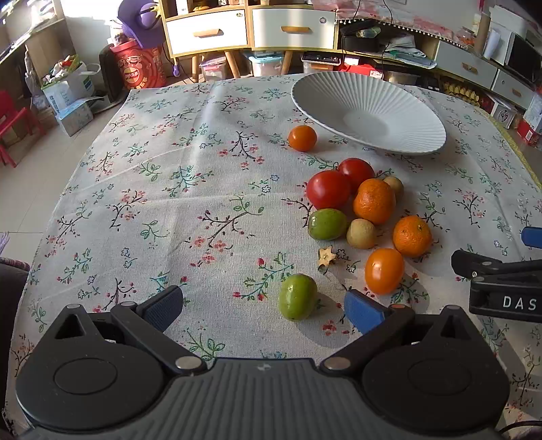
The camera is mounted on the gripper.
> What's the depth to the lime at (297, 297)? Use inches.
About 6.5 inches.
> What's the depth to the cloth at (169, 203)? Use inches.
About 9.5 inches.
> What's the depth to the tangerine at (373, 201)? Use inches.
About 7.6 inches.
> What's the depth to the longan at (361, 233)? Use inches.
About 7.6 inches.
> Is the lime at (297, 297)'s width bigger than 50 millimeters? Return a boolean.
False
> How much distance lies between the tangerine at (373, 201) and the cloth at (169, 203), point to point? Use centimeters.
About 19.2 centimeters.
